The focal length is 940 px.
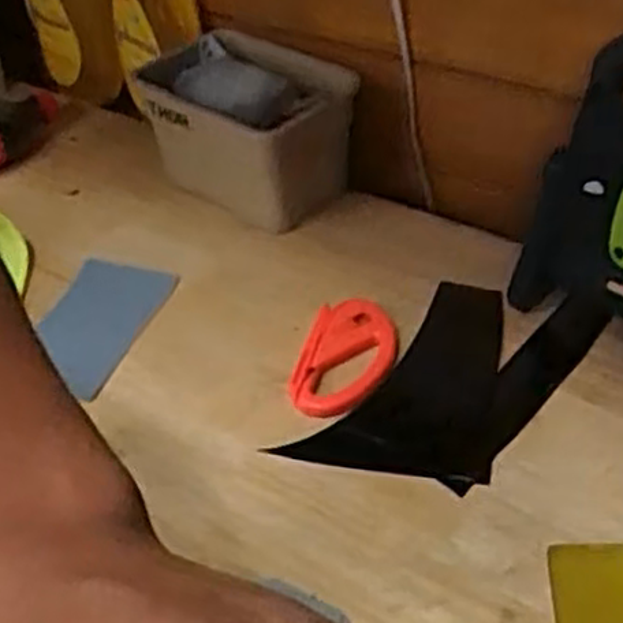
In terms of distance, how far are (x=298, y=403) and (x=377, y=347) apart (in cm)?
6.6

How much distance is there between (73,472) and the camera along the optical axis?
255mm

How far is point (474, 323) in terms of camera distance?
0.648 m

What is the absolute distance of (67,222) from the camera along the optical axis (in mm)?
758

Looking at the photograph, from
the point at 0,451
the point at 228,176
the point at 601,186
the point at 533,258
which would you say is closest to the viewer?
the point at 0,451

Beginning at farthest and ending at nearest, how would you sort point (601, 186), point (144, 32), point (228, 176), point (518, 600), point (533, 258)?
point (144, 32), point (228, 176), point (533, 258), point (601, 186), point (518, 600)

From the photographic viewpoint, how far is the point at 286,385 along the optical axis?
602 millimetres

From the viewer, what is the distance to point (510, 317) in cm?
62.9

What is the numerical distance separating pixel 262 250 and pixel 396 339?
0.144 meters

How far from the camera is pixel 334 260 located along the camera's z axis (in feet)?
2.280

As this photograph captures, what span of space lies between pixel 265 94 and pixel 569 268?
26.1 centimetres

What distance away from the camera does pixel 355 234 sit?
2.345 ft

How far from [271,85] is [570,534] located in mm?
394

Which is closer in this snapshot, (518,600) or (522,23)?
(518,600)

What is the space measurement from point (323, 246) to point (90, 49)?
33.2cm

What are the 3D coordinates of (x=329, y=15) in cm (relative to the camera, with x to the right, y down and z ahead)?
(1.5, -24.4, 75.1)

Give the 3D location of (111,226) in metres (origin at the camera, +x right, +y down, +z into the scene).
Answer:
(-0.161, -0.069, 0.756)

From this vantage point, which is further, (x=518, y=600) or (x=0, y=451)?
(x=518, y=600)

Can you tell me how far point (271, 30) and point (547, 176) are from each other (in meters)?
0.288

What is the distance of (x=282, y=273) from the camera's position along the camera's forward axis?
69.0 cm

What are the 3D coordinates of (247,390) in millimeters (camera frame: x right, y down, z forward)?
(-40, 49, 604)

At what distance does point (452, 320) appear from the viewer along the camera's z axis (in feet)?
2.147

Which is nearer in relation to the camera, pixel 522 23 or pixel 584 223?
pixel 584 223
